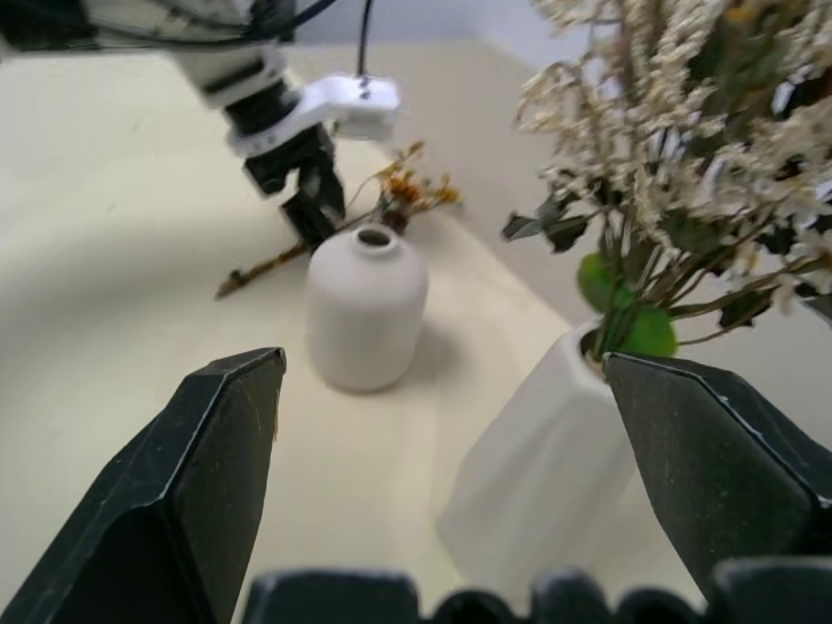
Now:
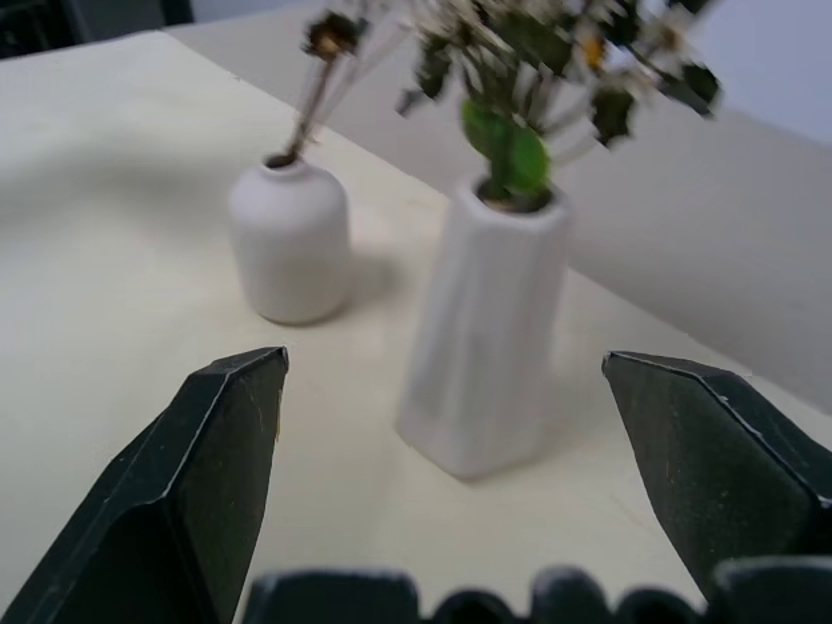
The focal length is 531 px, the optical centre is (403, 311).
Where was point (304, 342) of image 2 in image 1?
[353, 407]
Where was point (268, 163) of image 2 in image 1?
[362, 238]
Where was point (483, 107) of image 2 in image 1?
[611, 273]
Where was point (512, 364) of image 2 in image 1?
[575, 515]
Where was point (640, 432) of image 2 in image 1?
on the gripper
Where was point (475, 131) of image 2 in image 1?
[593, 288]
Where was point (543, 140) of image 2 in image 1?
[666, 322]
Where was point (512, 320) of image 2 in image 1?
[587, 478]
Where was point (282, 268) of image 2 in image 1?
[349, 340]
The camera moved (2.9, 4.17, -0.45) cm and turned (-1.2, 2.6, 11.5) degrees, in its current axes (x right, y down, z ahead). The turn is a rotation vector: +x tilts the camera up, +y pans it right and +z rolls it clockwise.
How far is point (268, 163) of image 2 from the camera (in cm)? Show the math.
Match in image 1: (362, 238)
Lens distortion: small
Without the rotation = (362, 238) rotated by (1.2, -2.6, -11.5) degrees = (323, 238)
Shift in y = 238 − 163 = 75 px
Pixels from centre = 238 − 311 = -73 px
Depth = (focal length × move down − pixels from centre × move ahead) / shift = (531 × 4.17 − (-73) × (-0.45)) / 75 = (2214.27 − 32.85) / 75 = 2181.42 / 75 = 29.1 cm
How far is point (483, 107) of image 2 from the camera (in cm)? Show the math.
Match in image 1: (611, 273)
Lens distortion: small
Without the rotation = (611, 273) rotated by (1.2, -2.6, -11.5) degrees = (572, 225)
Shift in y = 225 − 107 = 118 px
Pixels from centre = 225 − 311 = -86 px
Depth = (focal length × move down − pixels from centre × move ahead) / shift = (531 × 4.17 − (-86) × (-0.45)) / 118 = (2214.27 − 38.7) / 118 = 2175.57 / 118 = 18.4 cm
